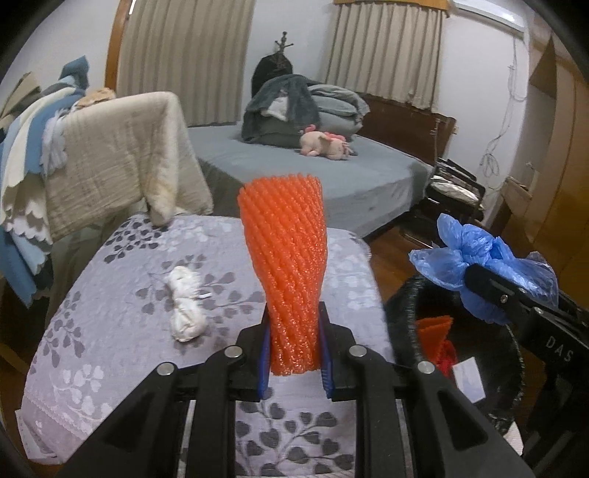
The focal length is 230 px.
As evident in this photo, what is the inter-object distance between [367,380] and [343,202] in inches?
34.77

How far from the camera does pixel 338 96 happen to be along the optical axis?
122.9 centimetres

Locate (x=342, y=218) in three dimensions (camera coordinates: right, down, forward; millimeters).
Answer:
(206, -138, 939)

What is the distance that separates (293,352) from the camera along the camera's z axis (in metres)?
0.089

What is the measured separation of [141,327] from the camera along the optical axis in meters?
0.258

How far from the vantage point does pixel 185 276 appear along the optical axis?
31.1cm

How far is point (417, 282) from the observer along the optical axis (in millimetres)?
362

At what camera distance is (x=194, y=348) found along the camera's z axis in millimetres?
256

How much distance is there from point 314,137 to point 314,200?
1.214 m

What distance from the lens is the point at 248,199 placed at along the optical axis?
14.5 centimetres

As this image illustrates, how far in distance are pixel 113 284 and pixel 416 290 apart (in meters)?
0.532

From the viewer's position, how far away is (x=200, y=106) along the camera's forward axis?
1.968 m

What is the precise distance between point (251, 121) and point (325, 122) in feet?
1.637

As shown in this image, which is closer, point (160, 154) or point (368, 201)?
point (160, 154)

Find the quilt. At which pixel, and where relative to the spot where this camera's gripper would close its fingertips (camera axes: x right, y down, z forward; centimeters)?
[110, 294], offset (-31.0, 4.0, 15.2)

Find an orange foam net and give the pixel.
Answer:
(285, 257)

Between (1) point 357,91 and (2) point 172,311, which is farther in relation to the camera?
(1) point 357,91

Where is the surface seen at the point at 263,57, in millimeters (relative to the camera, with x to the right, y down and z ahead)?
(-388, -2420, 2034)
